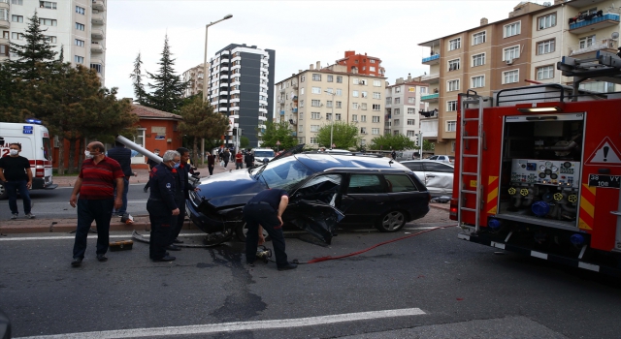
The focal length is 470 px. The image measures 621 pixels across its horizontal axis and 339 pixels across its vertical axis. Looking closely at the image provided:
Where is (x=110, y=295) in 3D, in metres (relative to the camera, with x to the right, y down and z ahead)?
(-2.22, 1.40, 5.16)

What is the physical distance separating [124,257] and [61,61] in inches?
1283

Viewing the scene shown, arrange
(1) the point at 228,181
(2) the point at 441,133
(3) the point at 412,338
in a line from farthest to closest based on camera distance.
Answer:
(2) the point at 441,133, (1) the point at 228,181, (3) the point at 412,338

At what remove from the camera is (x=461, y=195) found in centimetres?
714

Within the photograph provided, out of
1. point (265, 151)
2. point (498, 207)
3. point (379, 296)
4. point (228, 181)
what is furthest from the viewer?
point (265, 151)

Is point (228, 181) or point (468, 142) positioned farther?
point (228, 181)

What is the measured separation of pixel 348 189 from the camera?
8977 millimetres

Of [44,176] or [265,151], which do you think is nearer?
[44,176]

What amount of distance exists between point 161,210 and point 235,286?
174 cm

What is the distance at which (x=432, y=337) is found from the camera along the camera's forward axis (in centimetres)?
433

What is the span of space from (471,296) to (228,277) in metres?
3.03

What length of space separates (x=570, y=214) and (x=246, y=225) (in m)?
4.58

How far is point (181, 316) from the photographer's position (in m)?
4.65

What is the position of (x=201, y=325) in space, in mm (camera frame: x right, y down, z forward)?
(-1034, 1484, 4422)

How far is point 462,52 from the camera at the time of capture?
5131 cm

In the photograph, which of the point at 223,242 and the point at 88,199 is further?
the point at 223,242

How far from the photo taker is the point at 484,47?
159 ft

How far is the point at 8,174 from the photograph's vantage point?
9.37m

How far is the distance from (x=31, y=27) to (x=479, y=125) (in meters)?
43.4

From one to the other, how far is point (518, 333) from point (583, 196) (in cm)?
221

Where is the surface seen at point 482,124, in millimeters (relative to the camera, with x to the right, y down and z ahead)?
(2517, -659, 6824)

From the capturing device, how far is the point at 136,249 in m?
7.36

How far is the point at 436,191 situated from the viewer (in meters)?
15.6
